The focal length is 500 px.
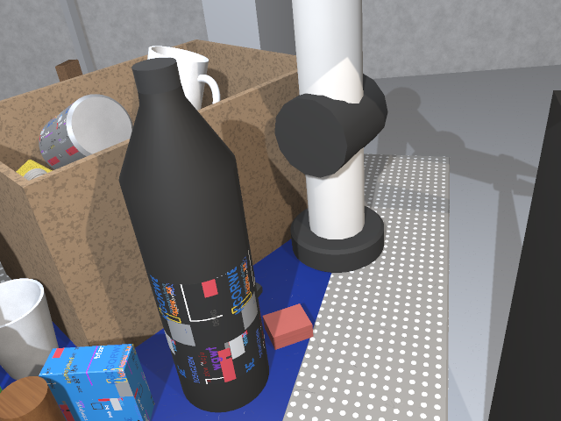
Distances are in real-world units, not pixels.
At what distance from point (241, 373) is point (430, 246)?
0.316 m

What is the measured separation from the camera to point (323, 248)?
0.604 m

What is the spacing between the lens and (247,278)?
0.416m

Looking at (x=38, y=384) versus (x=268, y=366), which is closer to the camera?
(x=38, y=384)

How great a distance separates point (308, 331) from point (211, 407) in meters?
0.126

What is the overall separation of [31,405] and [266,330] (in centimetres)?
23.7

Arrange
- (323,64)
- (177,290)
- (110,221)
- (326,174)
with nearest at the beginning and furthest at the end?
(177,290) < (110,221) < (323,64) < (326,174)

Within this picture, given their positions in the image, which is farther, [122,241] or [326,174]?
[326,174]

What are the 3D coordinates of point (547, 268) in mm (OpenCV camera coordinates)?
(379, 83, 714)

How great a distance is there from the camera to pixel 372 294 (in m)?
0.581

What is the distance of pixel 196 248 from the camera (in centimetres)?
36.7

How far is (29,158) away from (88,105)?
6.70 inches

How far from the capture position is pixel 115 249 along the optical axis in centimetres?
48.7

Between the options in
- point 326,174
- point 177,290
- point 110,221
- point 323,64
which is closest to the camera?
point 177,290

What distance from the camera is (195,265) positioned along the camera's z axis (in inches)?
14.75

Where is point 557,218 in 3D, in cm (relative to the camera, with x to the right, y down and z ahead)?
(37.4, 1.1, 68.1)

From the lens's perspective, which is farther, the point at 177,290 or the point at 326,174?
the point at 326,174

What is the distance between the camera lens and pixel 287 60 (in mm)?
655

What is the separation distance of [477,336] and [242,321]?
1376 millimetres

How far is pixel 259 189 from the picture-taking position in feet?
2.002

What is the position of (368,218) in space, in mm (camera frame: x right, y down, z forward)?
(114, 11, 649)

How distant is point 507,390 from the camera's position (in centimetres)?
96.2

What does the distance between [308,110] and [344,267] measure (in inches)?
7.88
